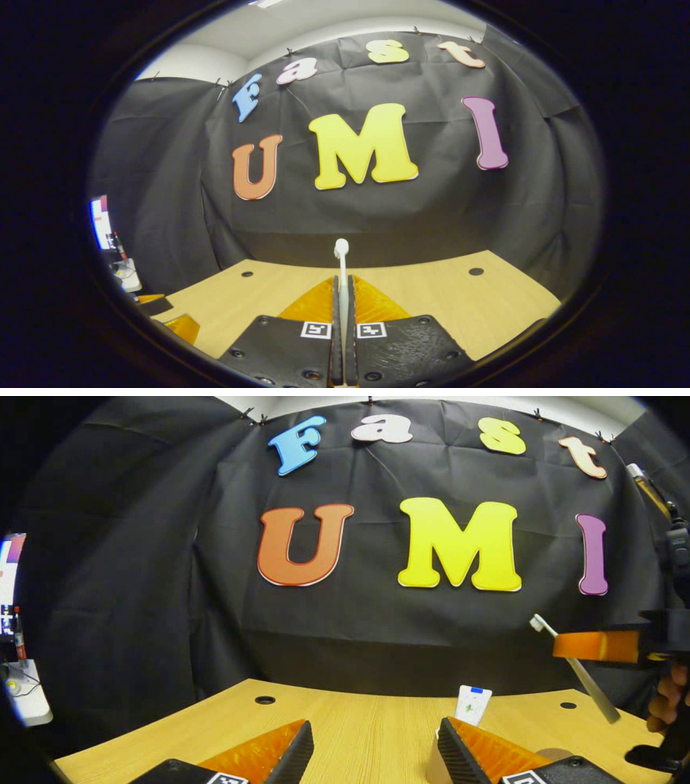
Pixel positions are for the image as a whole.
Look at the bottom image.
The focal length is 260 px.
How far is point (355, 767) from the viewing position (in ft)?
0.962

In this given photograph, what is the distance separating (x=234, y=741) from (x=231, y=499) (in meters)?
0.806

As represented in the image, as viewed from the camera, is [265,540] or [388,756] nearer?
[388,756]

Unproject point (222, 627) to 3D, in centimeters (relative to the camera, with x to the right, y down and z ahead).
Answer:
(-39.4, 12.4, 73.2)

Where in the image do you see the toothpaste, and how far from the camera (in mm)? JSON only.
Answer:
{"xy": [473, 704], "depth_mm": 269}

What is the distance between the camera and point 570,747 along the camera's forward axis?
230 mm

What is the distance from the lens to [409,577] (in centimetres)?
64.3

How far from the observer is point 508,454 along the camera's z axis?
0.636m

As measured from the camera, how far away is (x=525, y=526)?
1.912 ft

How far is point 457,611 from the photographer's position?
596mm

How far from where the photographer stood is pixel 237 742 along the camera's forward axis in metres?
0.336

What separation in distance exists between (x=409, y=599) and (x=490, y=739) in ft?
1.818

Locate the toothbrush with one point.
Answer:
(578, 669)

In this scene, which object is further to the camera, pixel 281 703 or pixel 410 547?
pixel 410 547

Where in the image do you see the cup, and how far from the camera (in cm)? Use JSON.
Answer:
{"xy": [439, 768], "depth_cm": 23.1}

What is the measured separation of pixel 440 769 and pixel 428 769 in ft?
0.122

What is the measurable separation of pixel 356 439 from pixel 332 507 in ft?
1.155

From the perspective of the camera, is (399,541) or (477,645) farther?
(399,541)

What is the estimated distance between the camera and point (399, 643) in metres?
0.617

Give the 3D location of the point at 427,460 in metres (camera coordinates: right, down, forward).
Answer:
(0.247, -0.493, 0.698)
